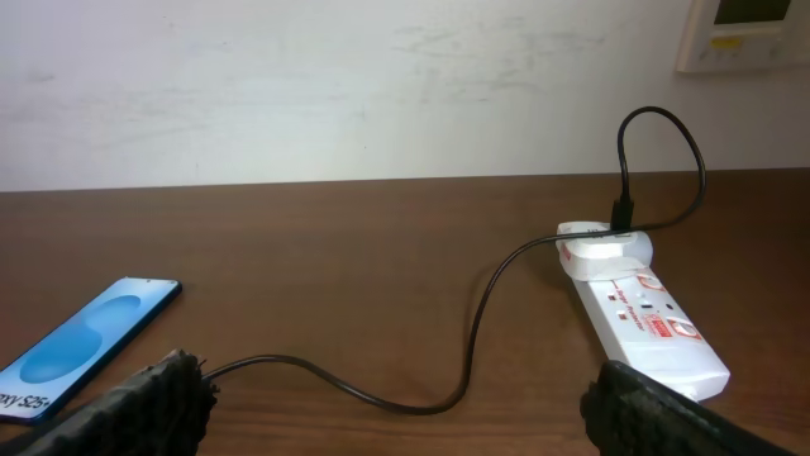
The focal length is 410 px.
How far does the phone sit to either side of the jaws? From here, 271mm to the left.
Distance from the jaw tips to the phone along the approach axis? Looks like 161mm.
